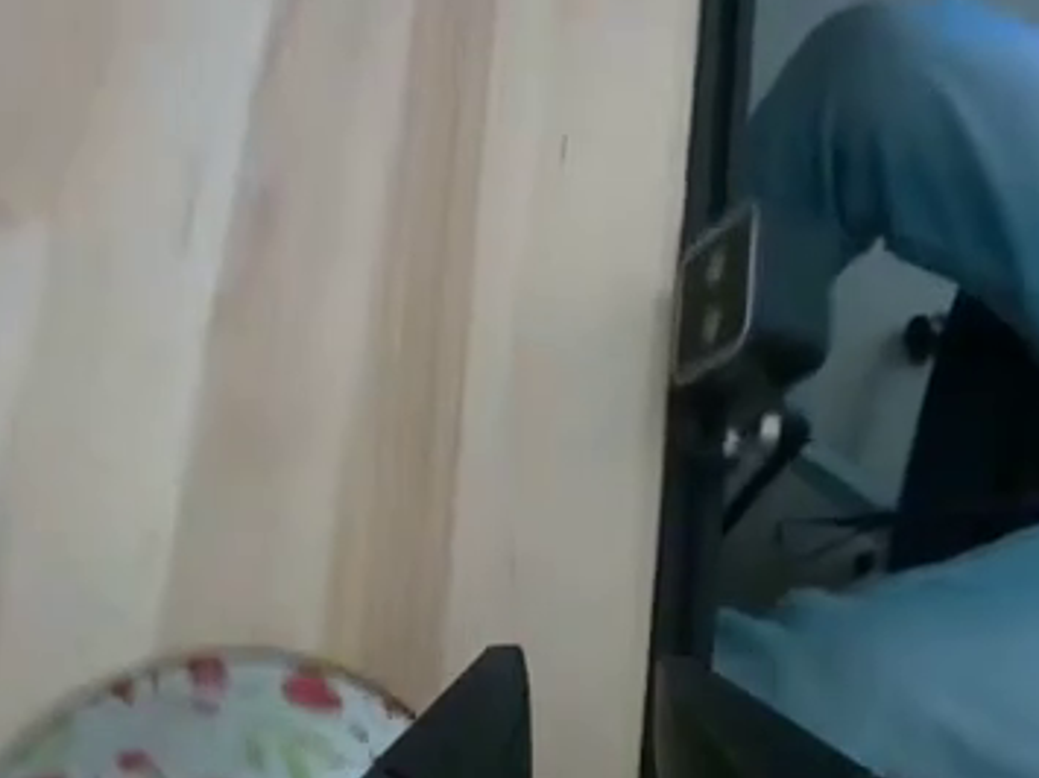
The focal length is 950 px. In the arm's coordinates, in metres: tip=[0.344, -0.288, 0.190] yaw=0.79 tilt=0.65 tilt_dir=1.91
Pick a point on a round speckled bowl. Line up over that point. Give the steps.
Round speckled bowl: pixel (174, 767)
Spot straight below the gripper: (351, 729)
Offset right in the image ≈ -0.051 m
Offset up in the image ≈ -0.011 m
Image right, in the arm's axes = (cos(yaw), sin(yaw)) = (cos(0.79), sin(0.79)) = (0.704, 0.710)
Image up, in the arm's axes = (-sin(yaw), cos(yaw)) = (-0.710, 0.704)
Move = offset right × image right + offset up × image up = -0.051 × (0.704, 0.710) + (-0.011) × (-0.710, 0.704) = (-0.028, -0.044) m
Goal = tip + move = (0.344, -0.288) + (-0.028, -0.044) = (0.316, -0.332) m
Distance to move = √((-0.028)² + (-0.044)²) = 0.052 m
Lined up already (within 0.02 m)? 0.052 ≥ 0.02, so no
